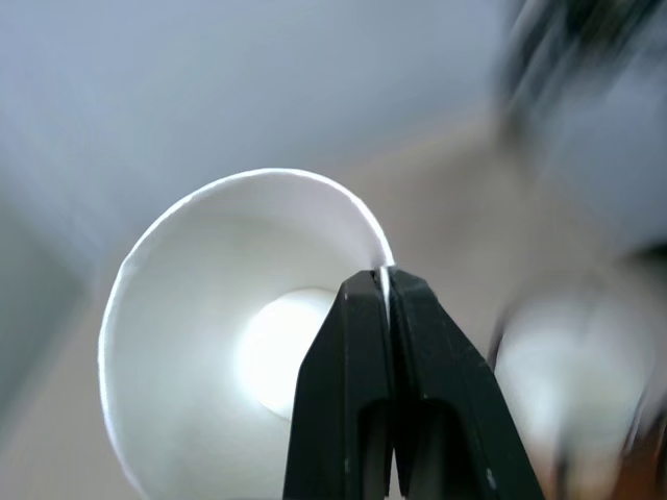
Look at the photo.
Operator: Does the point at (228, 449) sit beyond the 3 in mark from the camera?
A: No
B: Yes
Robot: B
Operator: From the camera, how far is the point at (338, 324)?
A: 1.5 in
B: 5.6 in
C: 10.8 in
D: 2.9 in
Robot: D
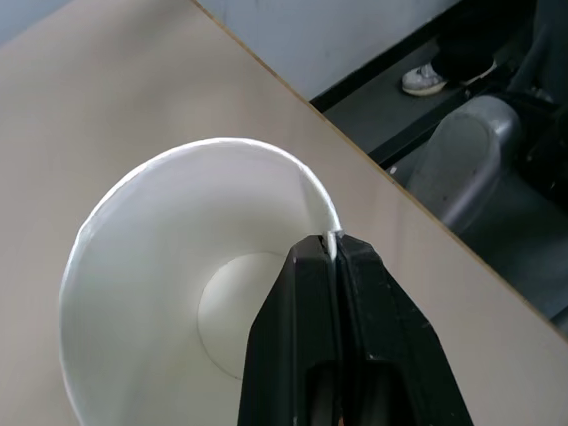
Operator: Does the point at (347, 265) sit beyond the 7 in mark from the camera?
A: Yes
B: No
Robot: B
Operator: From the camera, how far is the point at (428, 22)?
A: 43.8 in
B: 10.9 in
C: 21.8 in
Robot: A
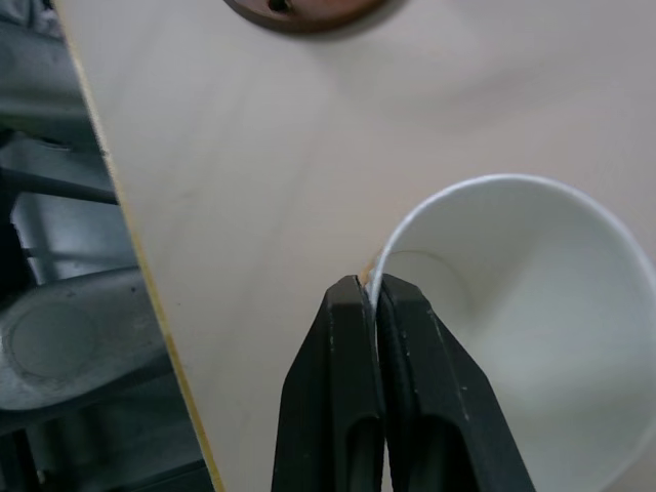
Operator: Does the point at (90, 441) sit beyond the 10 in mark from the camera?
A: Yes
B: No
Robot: A
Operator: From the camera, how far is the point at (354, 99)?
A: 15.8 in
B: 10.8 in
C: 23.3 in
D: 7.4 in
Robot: D
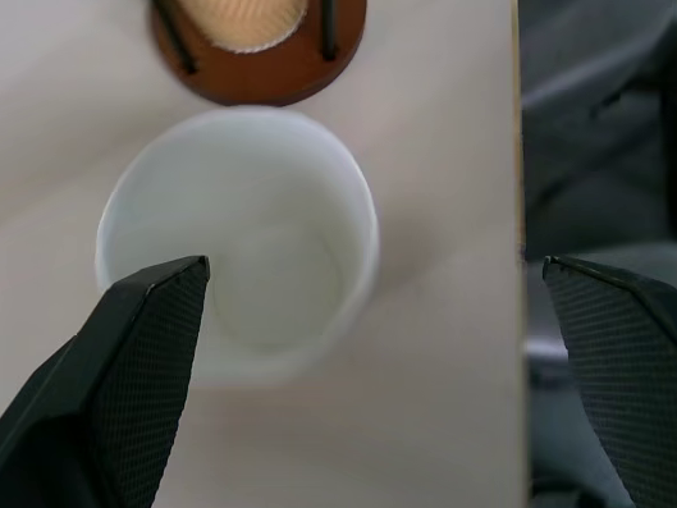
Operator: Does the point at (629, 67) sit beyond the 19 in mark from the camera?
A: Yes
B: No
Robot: B
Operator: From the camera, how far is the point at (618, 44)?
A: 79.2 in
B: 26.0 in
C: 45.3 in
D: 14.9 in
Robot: D
